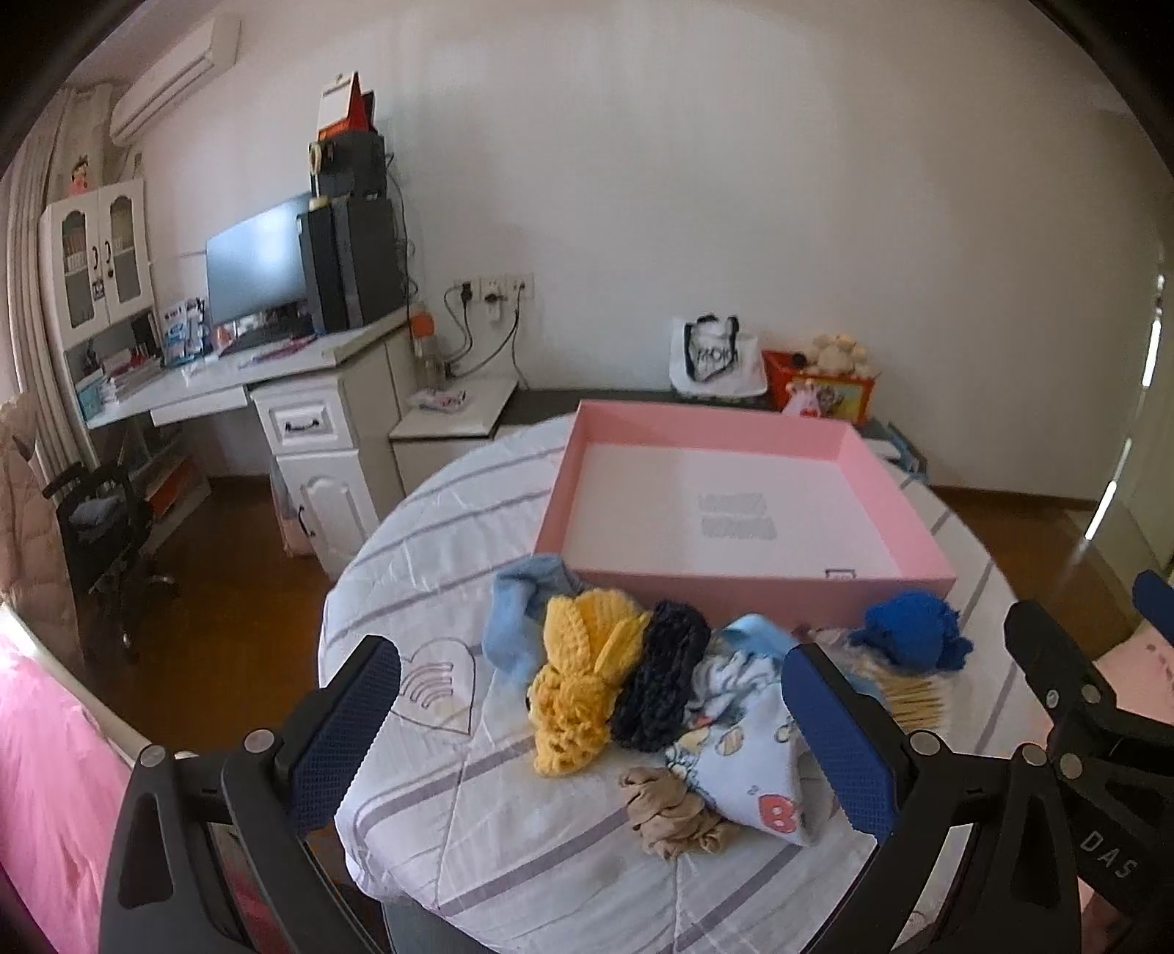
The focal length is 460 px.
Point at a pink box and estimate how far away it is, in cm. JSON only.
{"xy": [723, 511], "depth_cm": 33.4}
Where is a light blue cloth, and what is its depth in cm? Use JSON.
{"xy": [523, 588], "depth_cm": 21.8}
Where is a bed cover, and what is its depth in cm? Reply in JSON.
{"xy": [450, 820], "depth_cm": 16.3}
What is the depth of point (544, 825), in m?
0.161
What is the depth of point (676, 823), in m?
0.137
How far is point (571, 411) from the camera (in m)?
1.270
